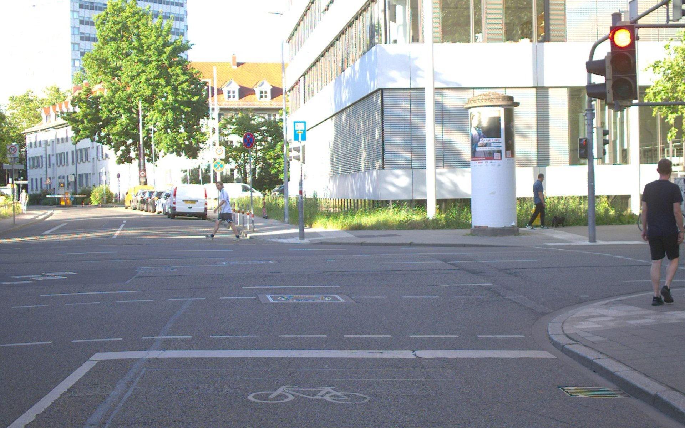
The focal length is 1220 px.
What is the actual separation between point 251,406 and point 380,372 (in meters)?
1.96

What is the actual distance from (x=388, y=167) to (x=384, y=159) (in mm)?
1085

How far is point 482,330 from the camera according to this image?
1356 cm

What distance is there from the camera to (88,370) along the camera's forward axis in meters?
10.5

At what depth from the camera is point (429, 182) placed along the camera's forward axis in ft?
155

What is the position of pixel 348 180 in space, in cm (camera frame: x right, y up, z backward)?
(42, 146, -6205)

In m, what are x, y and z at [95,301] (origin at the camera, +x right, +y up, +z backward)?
(-3.42, -1.27, -17.09)

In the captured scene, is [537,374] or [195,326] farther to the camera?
[195,326]

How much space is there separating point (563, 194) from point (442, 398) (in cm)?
3927

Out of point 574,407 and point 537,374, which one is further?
point 537,374

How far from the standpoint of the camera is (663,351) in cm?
1118

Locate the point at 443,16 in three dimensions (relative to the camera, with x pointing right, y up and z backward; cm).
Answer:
(364, 676, -4316)

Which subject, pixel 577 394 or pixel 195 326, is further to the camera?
pixel 195 326

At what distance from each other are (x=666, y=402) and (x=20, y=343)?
694cm

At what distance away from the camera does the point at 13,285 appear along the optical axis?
20.4m

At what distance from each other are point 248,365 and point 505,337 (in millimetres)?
3278

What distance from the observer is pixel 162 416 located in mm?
8462

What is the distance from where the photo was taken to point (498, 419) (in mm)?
8429

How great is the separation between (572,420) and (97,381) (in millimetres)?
3867

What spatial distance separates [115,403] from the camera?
881 centimetres

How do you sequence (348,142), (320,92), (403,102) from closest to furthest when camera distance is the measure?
(403,102) → (348,142) → (320,92)

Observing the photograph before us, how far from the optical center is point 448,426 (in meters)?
8.13

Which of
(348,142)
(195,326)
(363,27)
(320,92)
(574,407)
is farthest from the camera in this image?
(320,92)
